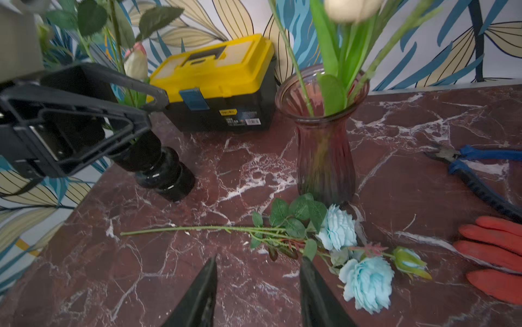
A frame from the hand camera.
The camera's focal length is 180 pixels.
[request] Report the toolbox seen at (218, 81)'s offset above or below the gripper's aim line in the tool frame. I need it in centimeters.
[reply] up 5.3 cm
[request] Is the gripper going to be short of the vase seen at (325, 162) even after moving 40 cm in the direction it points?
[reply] nope
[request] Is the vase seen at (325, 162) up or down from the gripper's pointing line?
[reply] down
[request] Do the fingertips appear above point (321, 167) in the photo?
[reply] nope
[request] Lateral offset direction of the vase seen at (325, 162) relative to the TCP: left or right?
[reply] right
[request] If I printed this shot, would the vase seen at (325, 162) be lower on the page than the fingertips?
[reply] nope
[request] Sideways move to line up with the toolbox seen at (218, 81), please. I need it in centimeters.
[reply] left 9.1 cm
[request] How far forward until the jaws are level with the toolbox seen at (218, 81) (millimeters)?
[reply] 385 mm
